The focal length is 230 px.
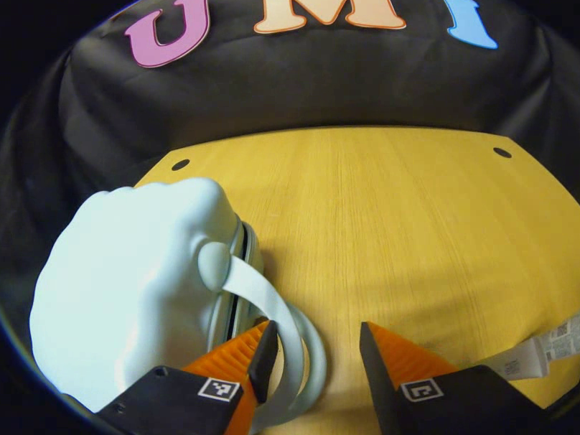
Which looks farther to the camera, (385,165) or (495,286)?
(385,165)

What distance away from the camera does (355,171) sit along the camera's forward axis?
1.310 ft

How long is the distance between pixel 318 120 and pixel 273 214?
37.6 cm

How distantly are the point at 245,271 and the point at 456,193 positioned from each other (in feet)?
1.173

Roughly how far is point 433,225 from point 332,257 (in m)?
0.154

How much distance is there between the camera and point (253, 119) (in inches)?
22.78

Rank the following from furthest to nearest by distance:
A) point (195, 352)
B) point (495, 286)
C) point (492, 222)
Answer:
point (492, 222), point (495, 286), point (195, 352)

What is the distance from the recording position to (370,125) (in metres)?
0.556

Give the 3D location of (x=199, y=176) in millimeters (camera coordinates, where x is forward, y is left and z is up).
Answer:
(495, 209, 109)

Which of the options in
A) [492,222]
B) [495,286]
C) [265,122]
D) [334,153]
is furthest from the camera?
[265,122]

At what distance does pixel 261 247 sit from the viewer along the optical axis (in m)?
0.304

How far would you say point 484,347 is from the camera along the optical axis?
0.442 feet

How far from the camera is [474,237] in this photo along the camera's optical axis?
0.242 meters

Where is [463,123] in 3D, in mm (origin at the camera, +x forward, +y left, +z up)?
(471, -484, 324)

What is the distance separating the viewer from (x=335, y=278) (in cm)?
24.7

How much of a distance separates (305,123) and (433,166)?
359 millimetres

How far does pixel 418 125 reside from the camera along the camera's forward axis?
0.518 metres

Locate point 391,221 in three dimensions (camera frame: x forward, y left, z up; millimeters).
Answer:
(294, -139, -5)

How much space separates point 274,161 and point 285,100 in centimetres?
21.7

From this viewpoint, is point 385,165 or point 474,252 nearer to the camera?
point 474,252

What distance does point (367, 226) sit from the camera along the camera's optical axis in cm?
29.6

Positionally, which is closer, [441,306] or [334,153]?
[441,306]

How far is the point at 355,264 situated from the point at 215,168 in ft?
1.323
